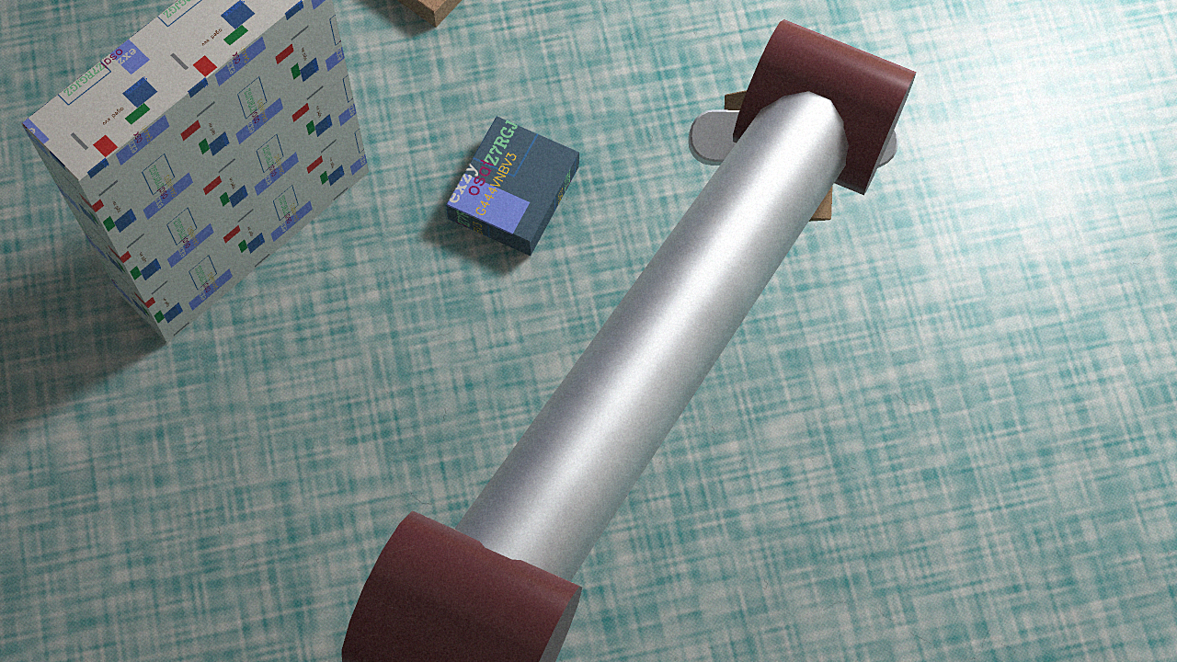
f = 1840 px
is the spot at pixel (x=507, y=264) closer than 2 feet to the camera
no

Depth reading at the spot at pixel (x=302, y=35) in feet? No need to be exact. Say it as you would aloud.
four feet

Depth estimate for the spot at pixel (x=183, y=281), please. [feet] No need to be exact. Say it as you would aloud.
four feet

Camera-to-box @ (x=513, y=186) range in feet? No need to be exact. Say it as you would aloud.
five feet

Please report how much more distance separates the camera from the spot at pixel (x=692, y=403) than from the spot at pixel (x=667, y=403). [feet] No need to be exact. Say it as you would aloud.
two feet

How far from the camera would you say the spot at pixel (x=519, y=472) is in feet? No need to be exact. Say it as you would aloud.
two feet

